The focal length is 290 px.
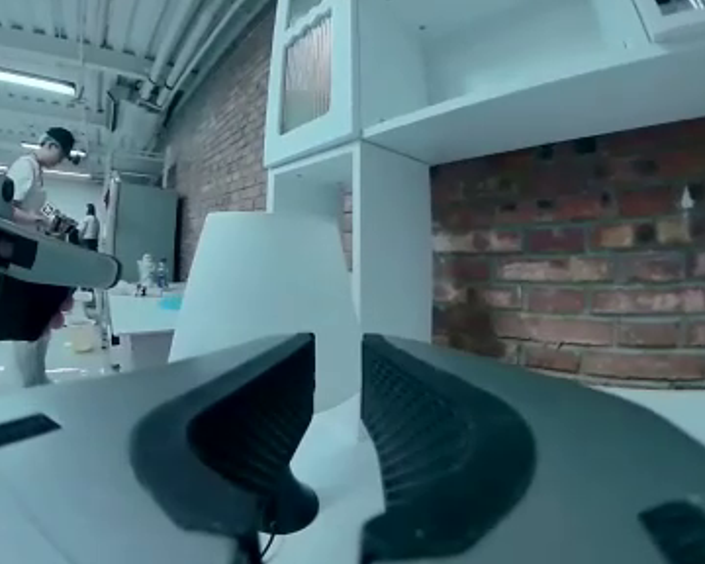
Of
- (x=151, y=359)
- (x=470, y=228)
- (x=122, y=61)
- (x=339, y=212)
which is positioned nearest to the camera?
(x=470, y=228)

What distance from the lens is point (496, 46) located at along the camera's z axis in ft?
1.436

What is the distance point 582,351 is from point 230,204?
162.7 centimetres

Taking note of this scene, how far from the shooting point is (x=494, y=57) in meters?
0.447

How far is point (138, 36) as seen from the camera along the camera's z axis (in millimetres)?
1672

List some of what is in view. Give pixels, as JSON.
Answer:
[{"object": "lamp", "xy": [267, 277]}]

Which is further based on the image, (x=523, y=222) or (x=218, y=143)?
(x=218, y=143)

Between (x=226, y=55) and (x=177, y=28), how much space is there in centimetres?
42.1

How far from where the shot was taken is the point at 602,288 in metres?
0.464

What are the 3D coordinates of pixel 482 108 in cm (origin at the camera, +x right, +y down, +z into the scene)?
(17.1, -21.1, 31.4)

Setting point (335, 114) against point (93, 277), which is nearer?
point (93, 277)

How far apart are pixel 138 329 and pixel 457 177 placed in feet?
3.790

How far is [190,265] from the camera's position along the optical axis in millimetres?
2122

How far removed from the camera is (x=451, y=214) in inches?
25.82

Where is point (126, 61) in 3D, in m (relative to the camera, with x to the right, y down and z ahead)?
(-2.260, -1.999, 1.889)

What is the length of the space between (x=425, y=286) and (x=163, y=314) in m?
1.146

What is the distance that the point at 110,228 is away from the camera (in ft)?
6.249

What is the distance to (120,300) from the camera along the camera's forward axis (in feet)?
4.416
